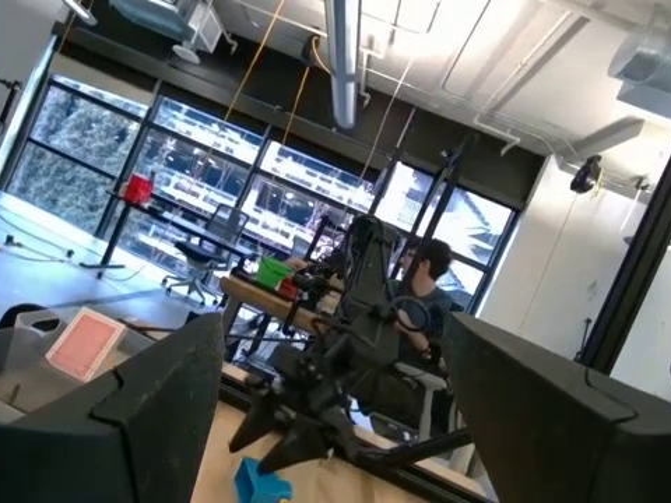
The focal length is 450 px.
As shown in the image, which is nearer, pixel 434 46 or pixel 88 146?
pixel 434 46

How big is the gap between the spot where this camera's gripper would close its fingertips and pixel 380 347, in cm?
44.2

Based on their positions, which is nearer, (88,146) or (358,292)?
(358,292)

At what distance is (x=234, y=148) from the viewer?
4758 millimetres

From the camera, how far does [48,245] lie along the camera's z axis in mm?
4214

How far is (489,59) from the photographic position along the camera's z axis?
3627 mm

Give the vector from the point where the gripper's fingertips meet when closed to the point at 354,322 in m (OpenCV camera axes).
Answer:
(0.021, 0.067, 0.453)

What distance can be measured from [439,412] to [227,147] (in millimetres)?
3590

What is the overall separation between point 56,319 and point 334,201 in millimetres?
4179

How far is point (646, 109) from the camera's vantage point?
284.2 centimetres

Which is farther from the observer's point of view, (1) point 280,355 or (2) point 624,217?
(2) point 624,217

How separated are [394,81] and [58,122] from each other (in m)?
3.728

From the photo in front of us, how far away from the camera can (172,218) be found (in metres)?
4.661

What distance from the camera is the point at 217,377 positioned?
3.77 inches

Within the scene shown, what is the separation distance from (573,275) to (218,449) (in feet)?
14.298

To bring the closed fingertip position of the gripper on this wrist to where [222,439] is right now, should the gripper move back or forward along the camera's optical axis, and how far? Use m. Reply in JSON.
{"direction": "forward", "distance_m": 0.490}

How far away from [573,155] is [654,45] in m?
1.853

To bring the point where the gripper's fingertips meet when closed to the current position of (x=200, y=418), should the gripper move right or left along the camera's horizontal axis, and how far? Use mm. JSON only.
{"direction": "left", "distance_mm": 27}

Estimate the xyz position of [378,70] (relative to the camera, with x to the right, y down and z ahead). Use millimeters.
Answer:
(403, -1742, 4410)

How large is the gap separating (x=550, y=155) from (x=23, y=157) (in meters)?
5.586

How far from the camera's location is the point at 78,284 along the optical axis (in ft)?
11.764

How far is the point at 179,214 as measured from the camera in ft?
15.521

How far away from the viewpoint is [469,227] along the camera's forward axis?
4739mm

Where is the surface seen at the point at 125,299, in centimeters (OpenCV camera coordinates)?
(-178.4, 40.9, 369.9)

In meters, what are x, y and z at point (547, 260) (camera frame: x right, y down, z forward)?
(1.940, 0.085, 4.320)

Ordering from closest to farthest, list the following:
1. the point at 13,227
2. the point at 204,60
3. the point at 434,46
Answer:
the point at 434,46
the point at 13,227
the point at 204,60

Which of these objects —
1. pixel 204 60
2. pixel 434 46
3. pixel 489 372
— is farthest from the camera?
pixel 204 60
